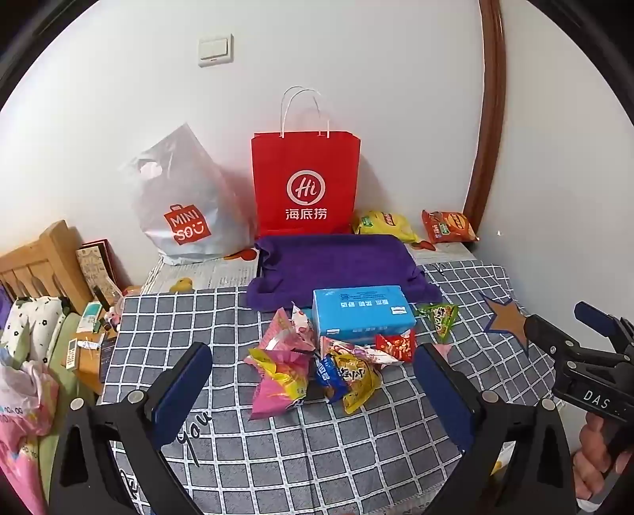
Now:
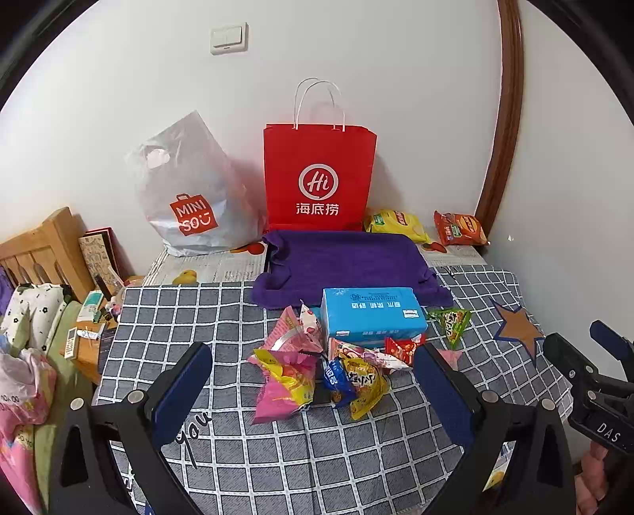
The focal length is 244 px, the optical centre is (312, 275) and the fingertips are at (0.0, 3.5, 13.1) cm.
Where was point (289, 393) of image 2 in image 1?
[283, 389]
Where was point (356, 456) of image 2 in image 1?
[351, 449]
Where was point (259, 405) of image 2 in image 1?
[255, 402]
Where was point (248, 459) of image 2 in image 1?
[247, 455]
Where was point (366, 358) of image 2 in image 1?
[357, 354]
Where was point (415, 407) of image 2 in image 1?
[407, 400]
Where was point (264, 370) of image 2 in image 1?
[259, 369]
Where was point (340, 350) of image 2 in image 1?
[331, 347]
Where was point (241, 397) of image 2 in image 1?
[239, 396]
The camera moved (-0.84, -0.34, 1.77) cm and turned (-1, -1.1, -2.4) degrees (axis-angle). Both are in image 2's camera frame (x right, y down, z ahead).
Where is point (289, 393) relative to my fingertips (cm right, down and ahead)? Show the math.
Match in image 1: (283, 389)
Lens distortion: small
Without the rotation = (283, 389) rotated by (1, 1.1, 2.4) degrees = (283, 382)
Shift in y = 382 - 393 = -11 px
Pixels from centre = 382 - 275 = 107 px
Depth = (focal length * move down - pixels from centre * move ahead) / shift = (244 * (-0.34) - 107 * 1.77) / (-11) = (-82.96 - 189.39) / (-11) = -272.35 / (-11) = 24.8 cm
Right of the camera ~ -2.6 cm
Down from the camera ~ 13.3 cm
Offset = (right, down, depth) - fingertips = (-2.6, 13.3, 24.8) - (0.0, 3.5, 13.1) = (-2.6, 9.8, 11.7) cm
Between the fingers? no
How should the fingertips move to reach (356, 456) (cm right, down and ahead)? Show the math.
Match in image 1: (351, 449)
Lens distortion: too large to triangulate
Estimated depth ~ 23.7 cm
Right of the camera ~ 5.4 cm
Down from the camera ~ 22.5 cm
Offset = (right, down, depth) - fingertips = (5.4, 22.5, 23.7) - (0.0, 3.5, 13.1) = (5.4, 19.0, 10.6) cm
Between the fingers? no
